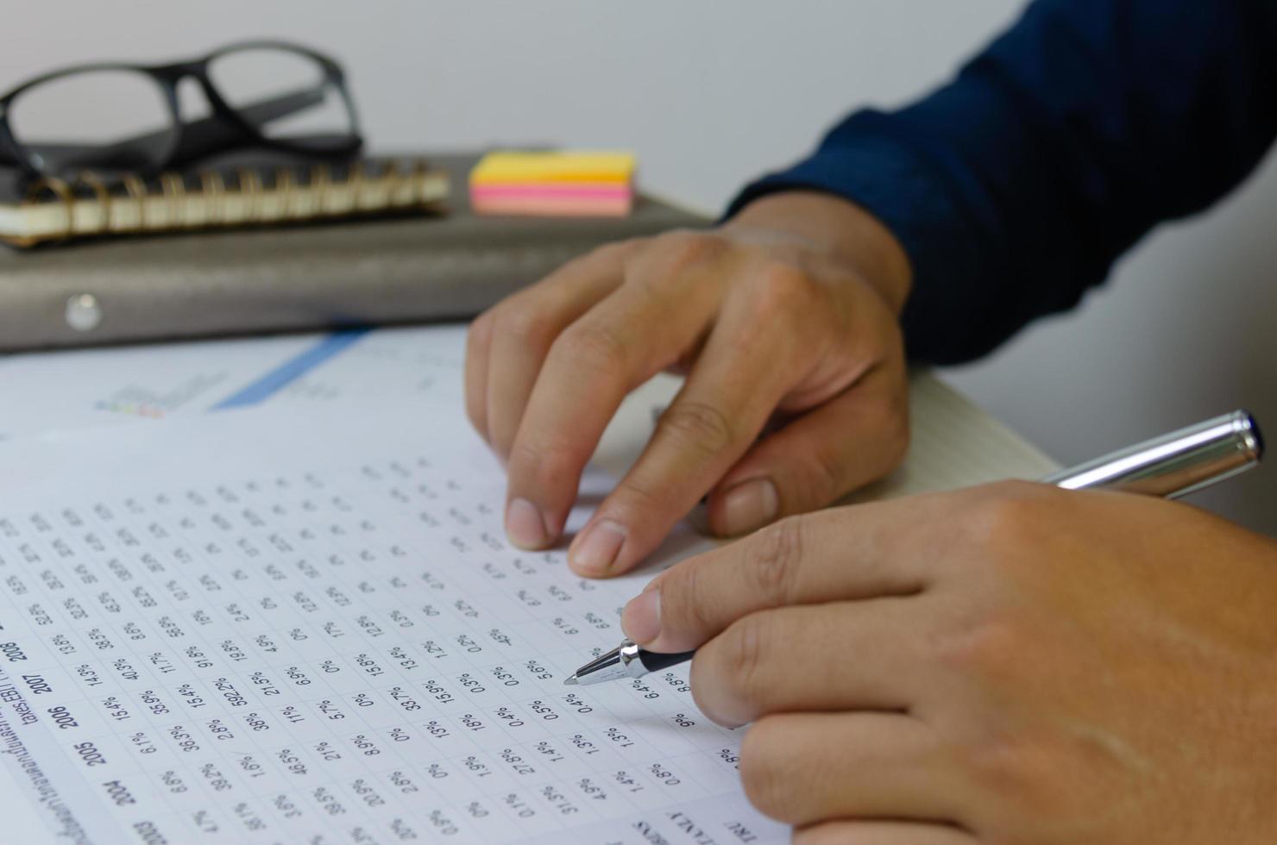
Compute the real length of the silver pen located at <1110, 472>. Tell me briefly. The maximum extent of the silver pen located at <1110, 472> is roughly 13.2 centimeters.
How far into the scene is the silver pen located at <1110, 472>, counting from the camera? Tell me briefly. The distance between the lens and the silver pen located at <1110, 472> is 33.4 centimeters.
